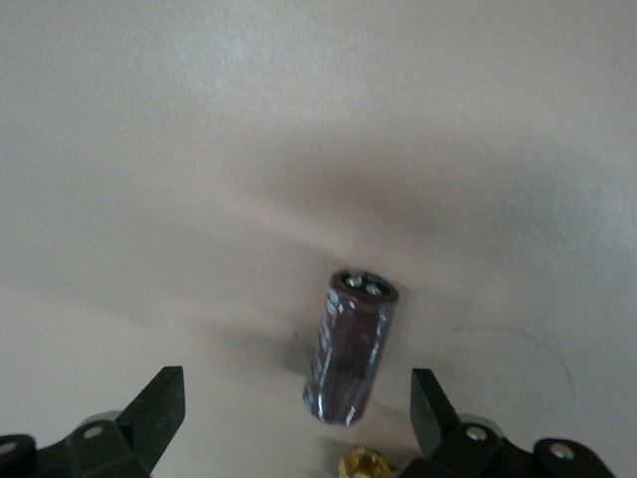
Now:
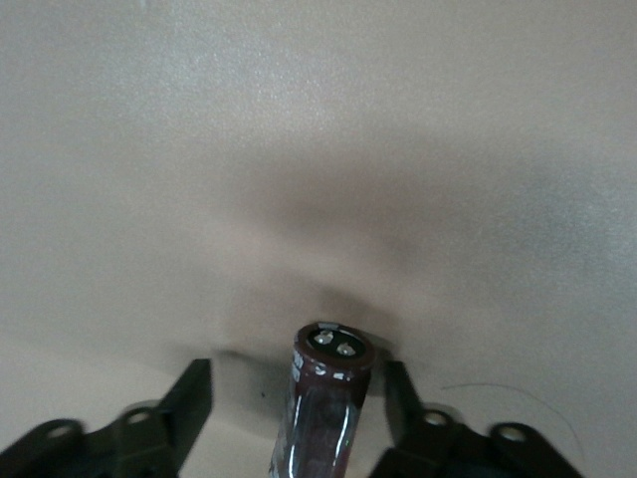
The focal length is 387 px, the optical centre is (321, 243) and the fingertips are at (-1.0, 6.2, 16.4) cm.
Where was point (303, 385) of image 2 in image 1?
[337, 318]
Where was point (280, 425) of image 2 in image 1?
[313, 358]
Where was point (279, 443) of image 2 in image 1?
[312, 371]
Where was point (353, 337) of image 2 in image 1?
[379, 282]
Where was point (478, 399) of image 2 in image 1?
[486, 340]
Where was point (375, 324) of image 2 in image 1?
[398, 273]
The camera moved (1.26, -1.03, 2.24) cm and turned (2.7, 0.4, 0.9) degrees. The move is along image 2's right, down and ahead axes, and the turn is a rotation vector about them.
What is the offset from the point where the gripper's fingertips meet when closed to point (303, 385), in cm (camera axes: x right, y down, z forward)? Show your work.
Match in image 1: (337, 318)
Lens distortion: small
Corrected for the turn = (337, 318) rotated by (-2.7, -0.4, -0.9) degrees = (336, 337)
Parallax in y = 337 - 385 = -48 px
Pixels from centre = 337 - 243 = 94 px
Depth = (focal length * move down - pixels from centre * move ahead) / parallax = (387 * (-1.03) - 94 * 2.24) / (-48) = (-398.61 - 210.56) / (-48) = -609.17 / (-48) = 12.7 cm
Right of the camera = (x - centre x) * depth / focal length = (303 - 321) * 12.7 / 387 = -0.6 cm
Down from the camera = (y - centre y) * depth / focal length = (385 - 243) * 12.7 / 387 = 4.7 cm
From the fingertips = (right, down, depth) - fingertips = (-0.6, 4.7, 12.7) - (-1.0, 6.2, 16.4) = (0.4, -1.5, -3.7) cm
Is that point where the fingertips would close? no
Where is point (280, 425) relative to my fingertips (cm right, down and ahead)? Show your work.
Match in image 1: (313, 358)
Lens distortion: small
Corrected for the turn = (313, 358) rotated by (-2.7, -0.4, -0.9) degrees = (312, 378)
Parallax in y = 378 - 425 = -47 px
Pixels from centre = 378 - 243 = 135 px
Depth = (focal length * move down - pixels from centre * move ahead) / parallax = (387 * (-1.03) - 135 * 2.24) / (-47) = (-398.61 - 302.4) / (-47) = -701.01 / (-47) = 14.9 cm
Right of the camera = (x - centre x) * depth / focal length = (280 - 321) * 14.9 / 387 = -1.6 cm
Down from the camera = (y - centre y) * depth / focal length = (425 - 243) * 14.9 / 387 = 7.0 cm
From the fingertips = (right, down, depth) - fingertips = (-1.6, 7.0, 14.9) - (-1.0, 6.2, 16.4) = (-0.6, 0.8, -1.5) cm
Is that point where the fingertips would close? yes
